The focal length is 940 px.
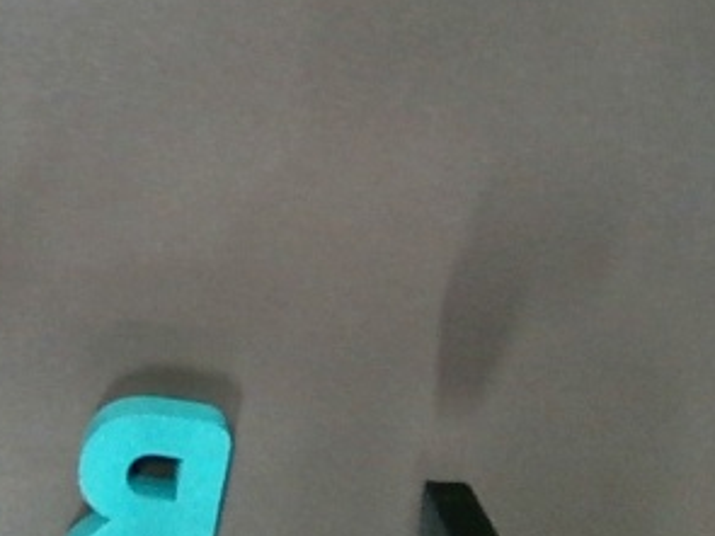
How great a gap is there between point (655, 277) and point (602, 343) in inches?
0.59

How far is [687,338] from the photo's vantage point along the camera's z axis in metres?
0.183

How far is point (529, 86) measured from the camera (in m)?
0.164

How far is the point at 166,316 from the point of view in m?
0.161

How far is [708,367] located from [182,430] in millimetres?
96

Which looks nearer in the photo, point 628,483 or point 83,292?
point 83,292

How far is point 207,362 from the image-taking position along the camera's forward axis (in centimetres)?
16.5

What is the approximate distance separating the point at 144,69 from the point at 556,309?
8.4 centimetres

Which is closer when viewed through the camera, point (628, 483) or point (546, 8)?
point (546, 8)

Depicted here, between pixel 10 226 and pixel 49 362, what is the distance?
0.025 m

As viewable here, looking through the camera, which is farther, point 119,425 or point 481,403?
point 481,403

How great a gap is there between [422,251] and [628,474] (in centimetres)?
5.9

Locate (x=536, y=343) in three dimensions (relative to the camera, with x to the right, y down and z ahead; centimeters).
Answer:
(3.1, 1.3, 17.7)

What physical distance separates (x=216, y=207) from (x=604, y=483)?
8.9 centimetres

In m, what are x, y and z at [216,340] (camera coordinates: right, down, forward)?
(-0.025, 0.013, 0.164)

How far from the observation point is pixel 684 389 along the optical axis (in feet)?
0.608

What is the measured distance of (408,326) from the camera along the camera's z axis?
0.171 metres

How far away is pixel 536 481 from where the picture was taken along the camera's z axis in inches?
7.24

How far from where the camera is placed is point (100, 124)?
0.492ft

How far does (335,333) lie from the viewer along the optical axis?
0.552ft

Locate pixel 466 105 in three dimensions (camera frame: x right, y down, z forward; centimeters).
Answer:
(1.8, -2.8, 16.3)
